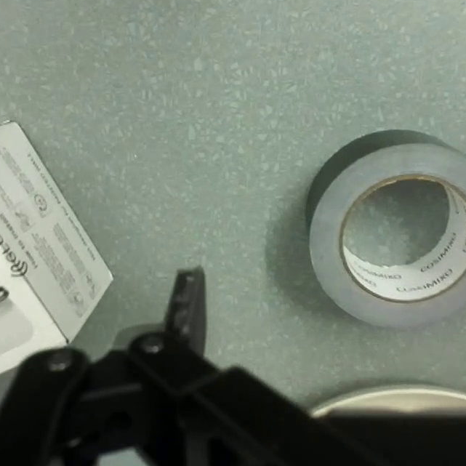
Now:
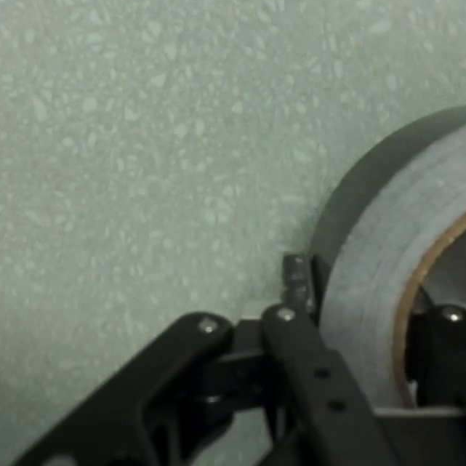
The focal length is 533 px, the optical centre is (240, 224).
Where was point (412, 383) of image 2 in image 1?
moved
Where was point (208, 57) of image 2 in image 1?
[294, 136]
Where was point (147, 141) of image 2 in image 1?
[247, 169]
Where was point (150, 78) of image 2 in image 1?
[259, 137]
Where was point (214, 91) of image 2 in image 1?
[292, 154]
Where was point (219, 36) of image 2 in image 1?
[303, 127]
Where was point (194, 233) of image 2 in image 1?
[257, 224]
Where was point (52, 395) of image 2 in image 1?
[147, 290]
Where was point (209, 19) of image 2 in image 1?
[301, 117]
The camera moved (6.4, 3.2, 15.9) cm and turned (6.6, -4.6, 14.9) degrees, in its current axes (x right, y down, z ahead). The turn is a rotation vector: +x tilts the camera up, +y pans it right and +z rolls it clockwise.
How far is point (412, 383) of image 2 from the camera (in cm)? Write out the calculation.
In image 1: it moved, so can't triangulate
Depth by eye ≈ 13.6 cm
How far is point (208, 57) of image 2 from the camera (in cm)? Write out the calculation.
In image 1: (294, 136)
Lens distortion: small
Corrected for the turn = (294, 136) rotated by (-6.6, 4.6, -14.9) degrees = (320, 181)
Shift in y = 181 − 57 = 124 px
Pixels from centre = 181 − 224 = -43 px
Depth = (focal length × move down − pixels from centre × move ahead) / shift = (533 × 3.2 − (-43) × 15.9) / 124 = (1705.6 − (-683.7)) / 124 = 2389.3 / 124 = 19.3 cm
